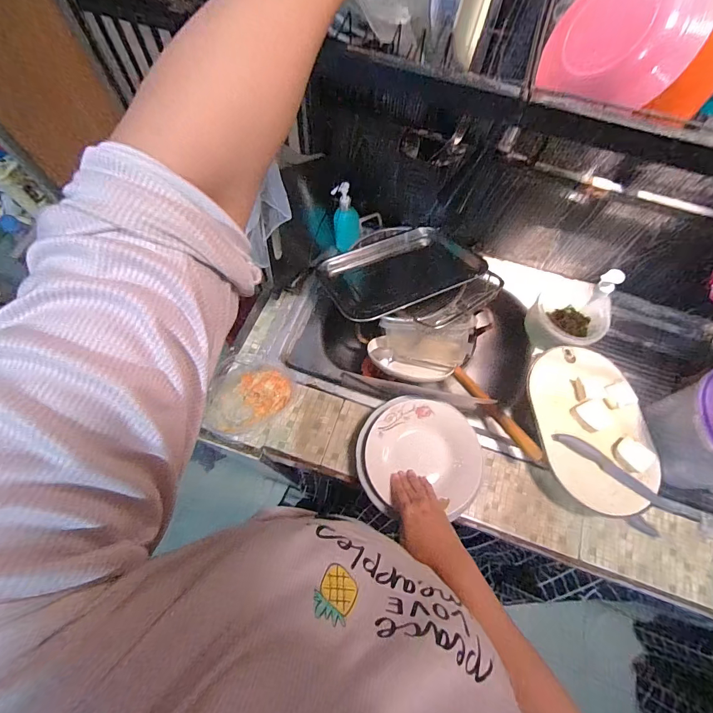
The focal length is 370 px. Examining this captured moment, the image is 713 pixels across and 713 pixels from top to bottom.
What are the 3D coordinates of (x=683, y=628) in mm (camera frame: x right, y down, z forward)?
(939, 783, 1059)

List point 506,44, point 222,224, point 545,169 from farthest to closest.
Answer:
point 545,169
point 506,44
point 222,224

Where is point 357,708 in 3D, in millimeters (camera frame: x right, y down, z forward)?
(0, 174, 182)

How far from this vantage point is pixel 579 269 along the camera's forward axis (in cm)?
85.0

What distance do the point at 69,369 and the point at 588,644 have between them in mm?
1654

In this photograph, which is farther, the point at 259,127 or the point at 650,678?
the point at 650,678

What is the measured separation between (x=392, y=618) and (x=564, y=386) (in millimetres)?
597

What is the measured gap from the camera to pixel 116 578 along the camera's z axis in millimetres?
148

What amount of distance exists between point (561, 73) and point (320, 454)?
639mm

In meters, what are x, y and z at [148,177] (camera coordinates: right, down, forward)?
(-0.099, -0.086, 0.176)

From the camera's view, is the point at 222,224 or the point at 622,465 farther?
the point at 622,465

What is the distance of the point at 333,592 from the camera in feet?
0.869

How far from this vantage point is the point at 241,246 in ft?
0.714

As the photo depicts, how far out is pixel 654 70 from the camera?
0.291 metres

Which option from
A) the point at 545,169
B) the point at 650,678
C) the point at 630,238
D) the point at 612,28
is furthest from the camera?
the point at 650,678

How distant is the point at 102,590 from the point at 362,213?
2.726ft

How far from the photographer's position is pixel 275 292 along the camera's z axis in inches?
31.81

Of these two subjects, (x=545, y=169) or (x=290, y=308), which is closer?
(x=545, y=169)

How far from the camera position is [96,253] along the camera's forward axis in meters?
0.160

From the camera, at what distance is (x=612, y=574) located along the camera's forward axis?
2.114 feet

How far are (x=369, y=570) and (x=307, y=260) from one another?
657 millimetres

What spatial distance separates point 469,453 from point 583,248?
1.718 feet

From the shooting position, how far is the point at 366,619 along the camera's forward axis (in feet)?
0.853
